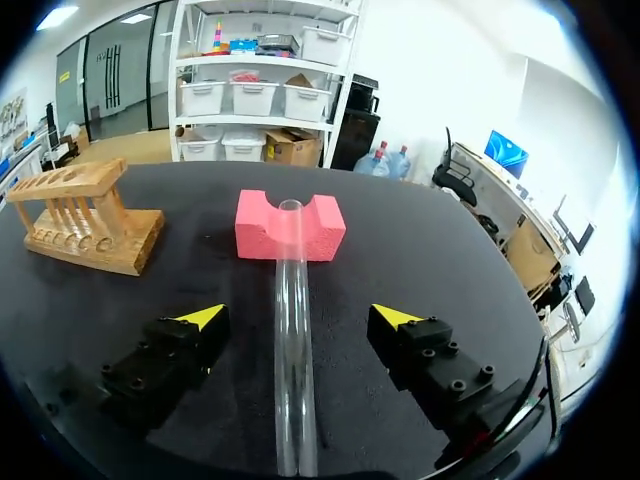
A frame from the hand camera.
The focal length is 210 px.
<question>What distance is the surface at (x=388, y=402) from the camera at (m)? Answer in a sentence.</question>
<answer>The surface at (x=388, y=402) appears at a camera distance of 0.098 meters.</answer>
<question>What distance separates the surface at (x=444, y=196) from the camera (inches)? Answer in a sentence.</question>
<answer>Along the camera's viewing axis, the surface at (x=444, y=196) is 14.3 inches out.</answer>
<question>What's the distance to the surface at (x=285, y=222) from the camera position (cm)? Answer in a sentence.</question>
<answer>The surface at (x=285, y=222) appears at a camera distance of 16.3 centimeters.</answer>
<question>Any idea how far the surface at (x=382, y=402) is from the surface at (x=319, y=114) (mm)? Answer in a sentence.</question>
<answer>A straight line from the surface at (x=382, y=402) to the surface at (x=319, y=114) would be 1416 millimeters long.</answer>
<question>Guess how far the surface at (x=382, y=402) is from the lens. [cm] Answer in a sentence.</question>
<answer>From where the picture was taken, the surface at (x=382, y=402) is about 9.8 centimeters away.</answer>
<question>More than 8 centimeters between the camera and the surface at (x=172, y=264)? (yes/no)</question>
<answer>Yes.</answer>
